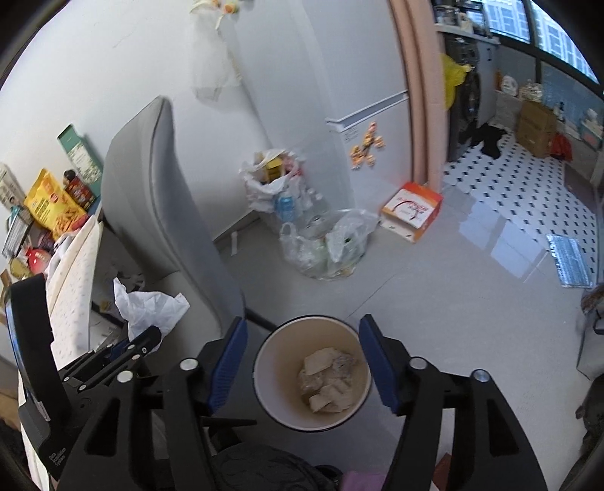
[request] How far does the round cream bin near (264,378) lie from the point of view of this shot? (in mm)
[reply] Maybe 457 mm.
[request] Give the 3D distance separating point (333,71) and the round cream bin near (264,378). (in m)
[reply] It comes to 0.819 m.
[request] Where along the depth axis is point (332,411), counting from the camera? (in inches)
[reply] 21.1 in from the camera.
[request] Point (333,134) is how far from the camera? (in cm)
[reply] Maybe 68.3 cm.
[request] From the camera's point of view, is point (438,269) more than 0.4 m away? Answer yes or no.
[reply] yes
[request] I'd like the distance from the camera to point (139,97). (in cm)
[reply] Approximately 59.9 cm.
